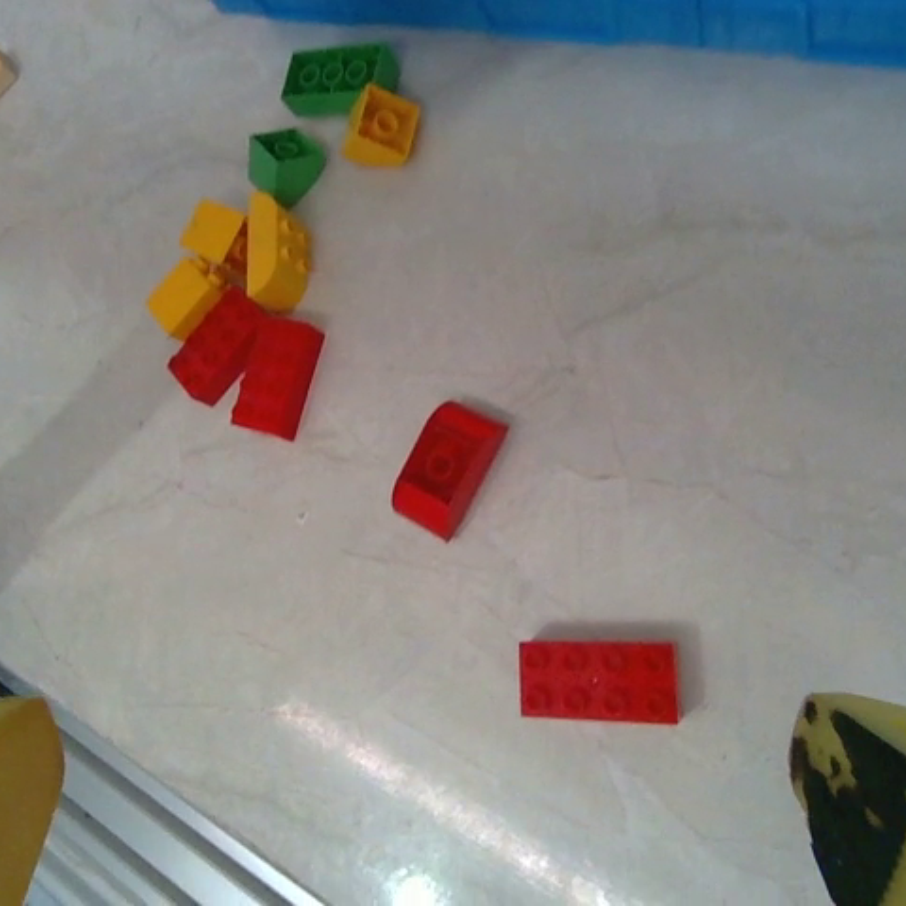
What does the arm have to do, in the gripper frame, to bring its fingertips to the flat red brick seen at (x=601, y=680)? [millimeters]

Using the gripper's own axes, the move from the fingertips to the flat red brick seen at (x=601, y=680) is 75 millimetres to the right, 144 millimetres down and 164 millimetres forward.

